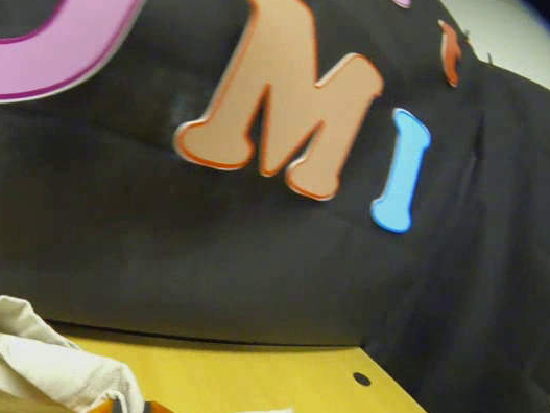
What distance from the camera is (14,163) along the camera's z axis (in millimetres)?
250

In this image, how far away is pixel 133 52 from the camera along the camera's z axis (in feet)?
0.904

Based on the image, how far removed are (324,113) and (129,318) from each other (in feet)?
1.350

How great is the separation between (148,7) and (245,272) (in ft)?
1.303

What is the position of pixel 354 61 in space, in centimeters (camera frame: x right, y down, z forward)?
(13.3, -22.7, 42.6)

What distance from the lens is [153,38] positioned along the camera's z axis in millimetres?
280

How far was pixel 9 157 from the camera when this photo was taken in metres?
0.245

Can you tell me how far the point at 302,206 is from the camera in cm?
47.5

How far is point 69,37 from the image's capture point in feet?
0.762

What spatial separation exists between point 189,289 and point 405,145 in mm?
452

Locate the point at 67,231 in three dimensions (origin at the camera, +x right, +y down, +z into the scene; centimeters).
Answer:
(-22.2, 2.6, 30.9)

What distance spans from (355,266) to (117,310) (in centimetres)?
41.8

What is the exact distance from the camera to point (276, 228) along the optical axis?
466 mm

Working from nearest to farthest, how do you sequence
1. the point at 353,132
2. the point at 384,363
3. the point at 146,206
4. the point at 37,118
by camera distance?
1. the point at 37,118
2. the point at 146,206
3. the point at 353,132
4. the point at 384,363

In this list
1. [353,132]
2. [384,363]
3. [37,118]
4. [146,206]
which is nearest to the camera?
[37,118]

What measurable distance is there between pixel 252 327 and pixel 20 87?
50.9cm

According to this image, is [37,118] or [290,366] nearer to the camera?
[37,118]

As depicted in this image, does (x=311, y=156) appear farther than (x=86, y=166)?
Yes

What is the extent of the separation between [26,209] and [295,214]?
34.6cm

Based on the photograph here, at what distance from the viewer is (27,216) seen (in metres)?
0.277

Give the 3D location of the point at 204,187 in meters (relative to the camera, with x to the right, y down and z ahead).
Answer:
(-0.081, -0.025, 0.380)

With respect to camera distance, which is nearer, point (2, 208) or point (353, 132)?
point (2, 208)

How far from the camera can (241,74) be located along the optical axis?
348mm
